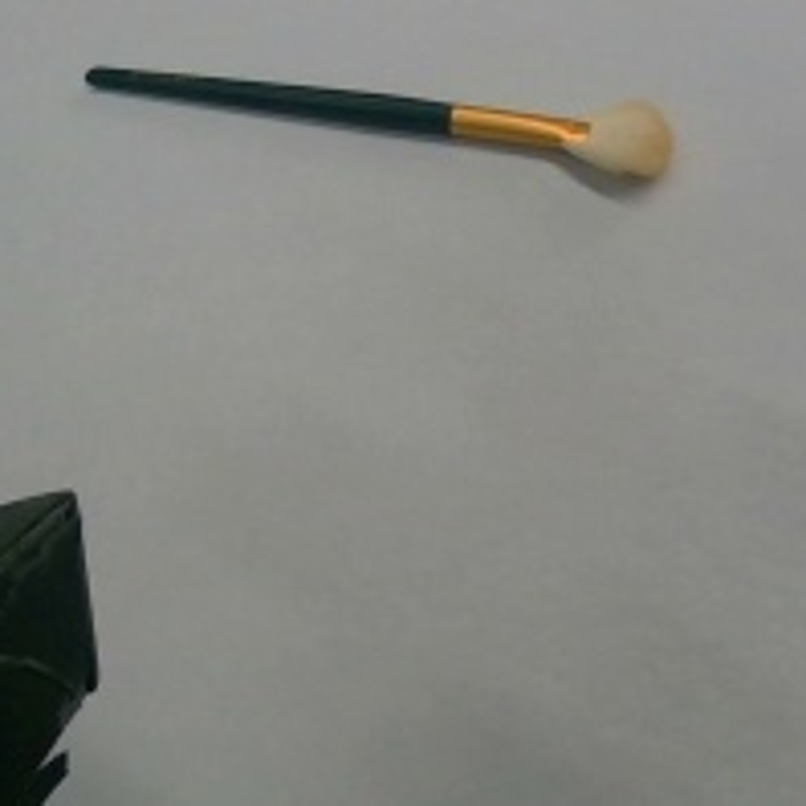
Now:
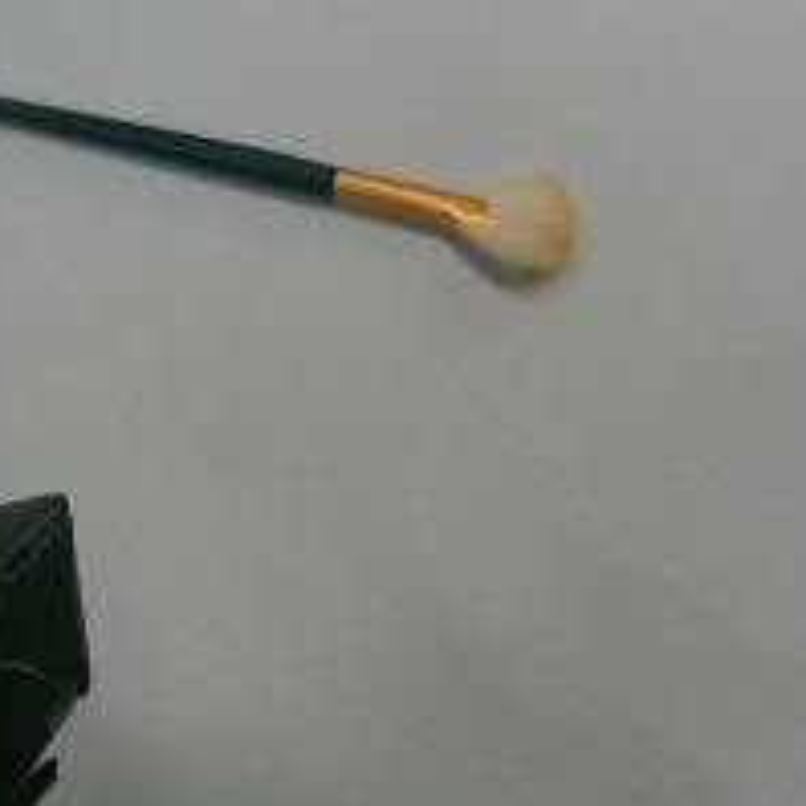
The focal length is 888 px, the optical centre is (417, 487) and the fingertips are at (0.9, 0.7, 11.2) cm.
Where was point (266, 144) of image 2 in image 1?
[388, 90]
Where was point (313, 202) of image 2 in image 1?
[431, 139]
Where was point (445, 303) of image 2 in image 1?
[546, 220]
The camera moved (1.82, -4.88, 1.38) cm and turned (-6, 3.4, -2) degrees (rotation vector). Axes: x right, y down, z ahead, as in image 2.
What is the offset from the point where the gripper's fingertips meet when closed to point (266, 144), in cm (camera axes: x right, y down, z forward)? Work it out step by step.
Same point in image 1: (388, 90)
Lens distortion: small
Without the rotation = (388, 90) rotated by (6, -3.4, 2) degrees = (348, -31)
Shift in y = -31 - 144 = -175 px
Pixels from centre = -31 - 487 = -518 px
Depth = (focal length * move down - pixels from centre * move ahead) / shift = (888 * (-4.88) - (-518) * 1.38) / (-175) = (-4333.44 - (-714.84)) / (-175) = -3618.6 / (-175) = 20.7 cm
Right of the camera = (x - centre x) * depth / focal length = (266 - 417) * 20.7 / 888 = -3.5 cm
Down from the camera = (y - centre y) * depth / focal length = (144 - 487) * 20.7 / 888 = -8.0 cm
Offset = (right, down, depth) - fingertips = (-3.5, -8.0, 20.7) - (0.9, 0.7, 11.2) = (-4.4, -8.7, 9.5) cm
Would closing now pinch that exact spot? no
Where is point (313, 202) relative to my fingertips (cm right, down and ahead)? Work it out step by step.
Same point in image 1: (431, 139)
Lens distortion: small
Without the rotation = (431, 139) rotated by (6, -3.4, 2) degrees = (392, 26)
Shift in y = 26 - 202 = -176 px
Pixels from centre = 26 - 487 = -461 px
Depth = (focal length * move down - pixels from centre * move ahead) / shift = (888 * (-4.88) - (-461) * 1.38) / (-176) = (-4333.44 - (-636.18)) / (-176) = -3697.26 / (-176) = 21.0 cm
Right of the camera = (x - centre x) * depth / focal length = (313 - 417) * 21.0 / 888 = -2.5 cm
Down from the camera = (y - centre y) * depth / focal length = (202 - 487) * 21.0 / 888 = -6.7 cm
Offset = (right, down, depth) - fingertips = (-2.5, -6.7, 21.0) - (0.9, 0.7, 11.2) = (-3.4, -7.4, 9.8) cm
Would closing now pinch that exact spot? no
